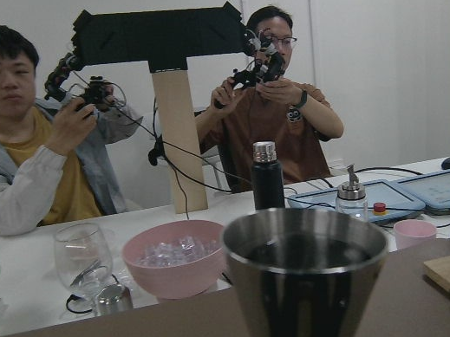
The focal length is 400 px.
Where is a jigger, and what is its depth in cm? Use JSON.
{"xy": [294, 253], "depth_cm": 15.8}
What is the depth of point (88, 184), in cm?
130.3
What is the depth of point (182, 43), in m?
1.038
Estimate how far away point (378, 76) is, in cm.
270.1
